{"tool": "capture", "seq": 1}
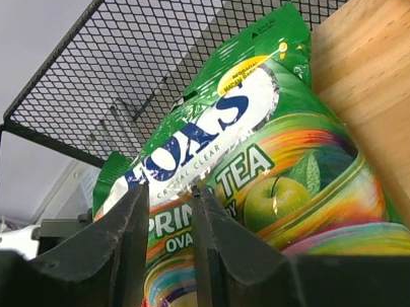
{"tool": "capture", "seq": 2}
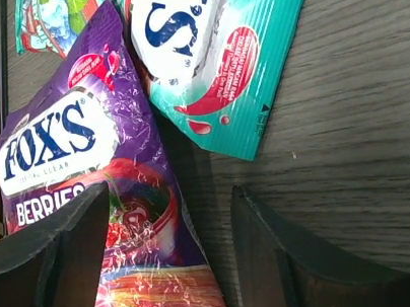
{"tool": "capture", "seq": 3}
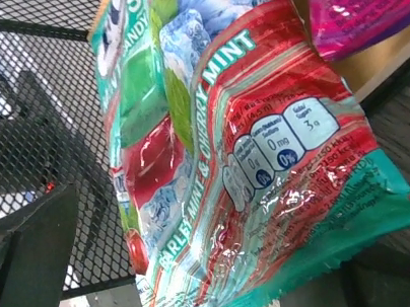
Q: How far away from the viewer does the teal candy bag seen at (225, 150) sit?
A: 3.6 inches
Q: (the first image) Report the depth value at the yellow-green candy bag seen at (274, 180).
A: 5.0 inches
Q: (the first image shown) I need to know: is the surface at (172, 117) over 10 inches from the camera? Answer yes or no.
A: no
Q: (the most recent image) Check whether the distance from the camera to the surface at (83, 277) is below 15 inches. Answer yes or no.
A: yes
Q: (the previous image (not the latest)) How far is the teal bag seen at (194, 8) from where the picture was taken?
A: 5.1 inches
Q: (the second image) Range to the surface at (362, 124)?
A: 4.8 inches
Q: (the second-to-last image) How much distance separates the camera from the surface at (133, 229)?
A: 5.8 inches
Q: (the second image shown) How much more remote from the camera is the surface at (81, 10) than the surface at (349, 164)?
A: 1.3 inches
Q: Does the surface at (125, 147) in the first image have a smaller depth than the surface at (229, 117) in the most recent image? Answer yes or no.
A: no
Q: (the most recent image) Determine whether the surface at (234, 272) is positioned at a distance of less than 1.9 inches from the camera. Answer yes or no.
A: no
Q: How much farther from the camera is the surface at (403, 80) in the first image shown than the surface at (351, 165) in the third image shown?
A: 2.7 inches
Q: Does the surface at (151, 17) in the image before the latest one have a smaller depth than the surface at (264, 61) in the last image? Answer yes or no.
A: no
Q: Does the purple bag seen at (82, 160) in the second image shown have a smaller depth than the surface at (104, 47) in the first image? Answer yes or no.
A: yes
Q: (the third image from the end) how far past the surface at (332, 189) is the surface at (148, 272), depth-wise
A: 1.3 inches
